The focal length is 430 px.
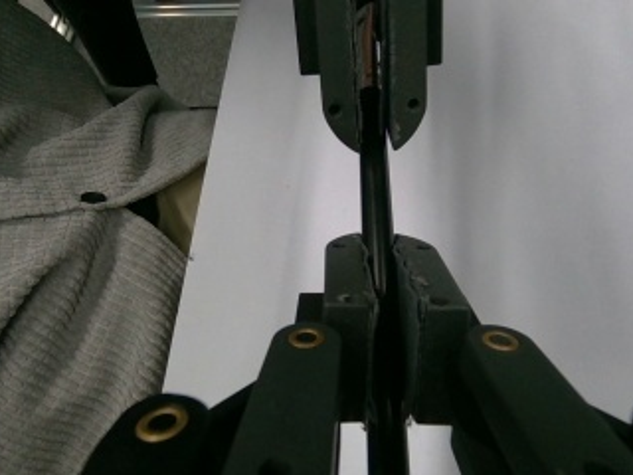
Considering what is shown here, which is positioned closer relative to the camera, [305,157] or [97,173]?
[305,157]

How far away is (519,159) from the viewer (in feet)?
0.663

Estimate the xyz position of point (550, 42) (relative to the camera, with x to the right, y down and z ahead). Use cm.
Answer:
(12.5, -10.4, 22.4)

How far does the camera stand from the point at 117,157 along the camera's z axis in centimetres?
29.5

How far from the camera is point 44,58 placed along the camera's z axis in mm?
314

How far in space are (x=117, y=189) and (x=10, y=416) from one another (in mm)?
144

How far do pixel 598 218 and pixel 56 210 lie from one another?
0.958 ft

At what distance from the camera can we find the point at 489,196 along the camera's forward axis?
19.7 cm

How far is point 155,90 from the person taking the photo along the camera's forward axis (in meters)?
0.351

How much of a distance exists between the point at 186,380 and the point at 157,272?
0.117m

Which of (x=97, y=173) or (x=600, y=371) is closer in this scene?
(x=600, y=371)

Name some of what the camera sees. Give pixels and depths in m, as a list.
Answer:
- rod (372,187): 0.094 m

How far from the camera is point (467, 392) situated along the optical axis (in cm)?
7.0

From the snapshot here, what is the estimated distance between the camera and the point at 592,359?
167 mm

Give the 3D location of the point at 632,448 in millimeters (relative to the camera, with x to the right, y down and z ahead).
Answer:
(42, 28, 56)

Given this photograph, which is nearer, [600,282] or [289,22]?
[600,282]

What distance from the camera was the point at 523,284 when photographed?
0.596ft

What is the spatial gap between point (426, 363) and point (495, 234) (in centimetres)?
13.3
